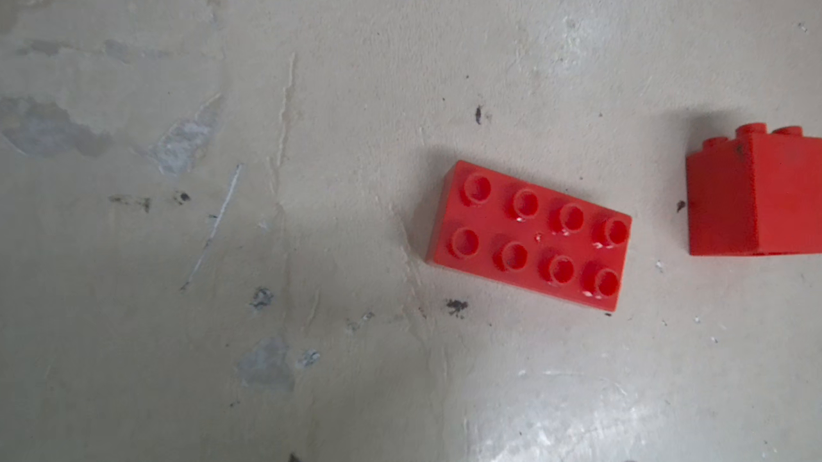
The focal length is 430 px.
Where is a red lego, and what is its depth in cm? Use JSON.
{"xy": [514, 232], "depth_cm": 13.9}
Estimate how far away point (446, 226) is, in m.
0.133
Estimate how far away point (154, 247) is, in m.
0.132
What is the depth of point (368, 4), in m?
0.152
